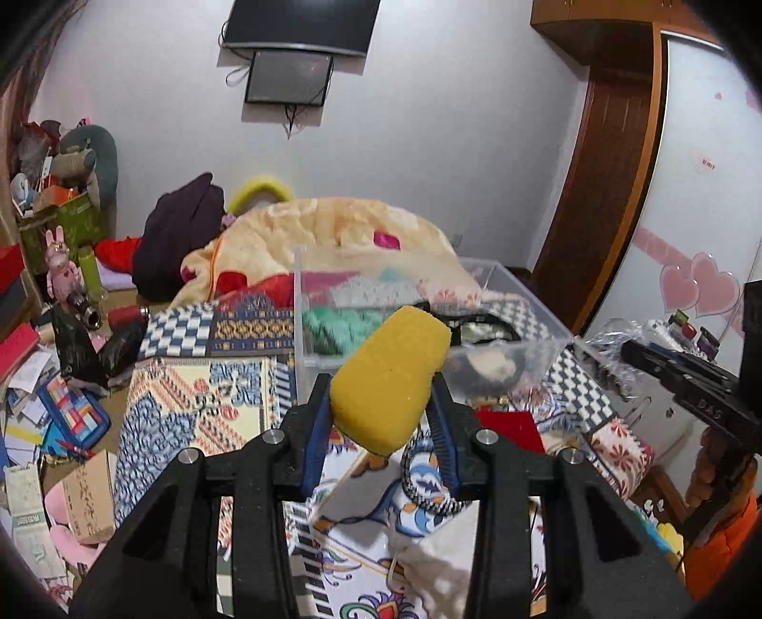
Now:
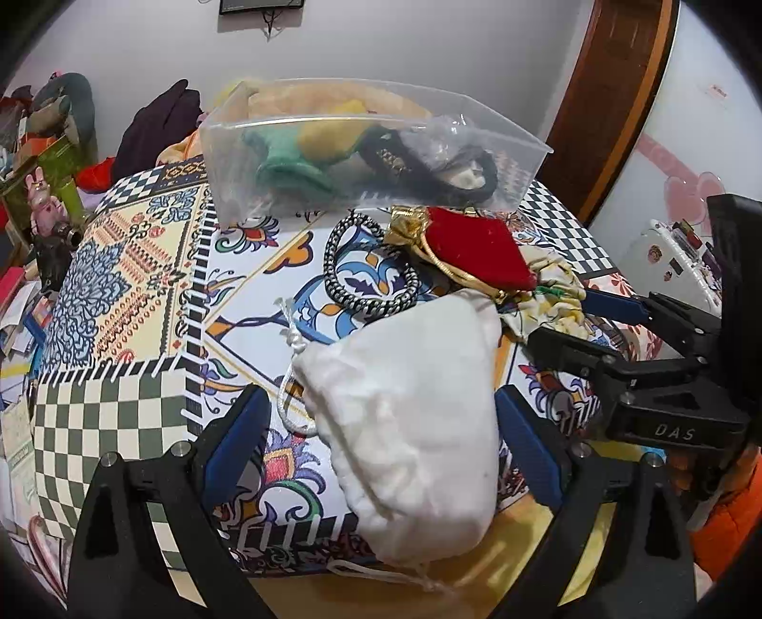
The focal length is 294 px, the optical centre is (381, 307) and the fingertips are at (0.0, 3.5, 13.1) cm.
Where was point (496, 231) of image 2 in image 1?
[525, 424]
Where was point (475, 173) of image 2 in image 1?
[506, 358]
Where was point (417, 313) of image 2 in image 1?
[474, 512]
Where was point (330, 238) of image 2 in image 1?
[405, 452]
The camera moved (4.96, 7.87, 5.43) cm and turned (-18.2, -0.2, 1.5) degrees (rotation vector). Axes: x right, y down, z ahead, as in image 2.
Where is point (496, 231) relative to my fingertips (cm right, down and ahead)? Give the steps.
In image 1: (525, 424)
Lens distortion: too large to triangulate
Depth ≈ 17.5 cm
Right of the camera ≈ 7.4 cm
Down from the camera ≈ -4.9 cm
From the fingertips = (right, down, depth) - fingertips = (7.4, -4.9, 17.5) - (0.0, 3.5, 13.1) = (7.4, -8.4, 4.4) cm
Would the fingertips close on that exact spot? no
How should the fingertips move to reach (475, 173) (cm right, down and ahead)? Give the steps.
In image 1: (506, 358)
Lens distortion: too large to triangulate
Depth ≈ 20.0 cm
Right of the camera ≈ 7.1 cm
Down from the camera ≈ -10.3 cm
From the fingertips = (right, down, depth) - fingertips = (7.1, -10.3, 20.0) - (0.0, 3.5, 13.1) = (7.1, -13.8, 6.9) cm
Would the fingertips close on that exact spot? no
